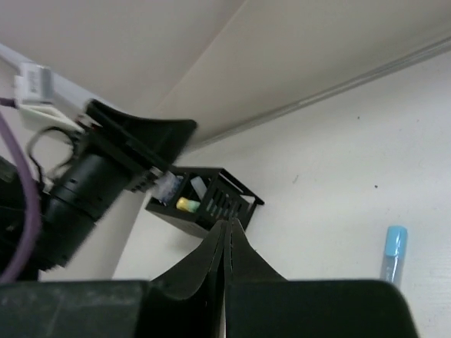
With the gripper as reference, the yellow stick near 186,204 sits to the left.
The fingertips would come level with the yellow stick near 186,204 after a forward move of 9.6 inches.
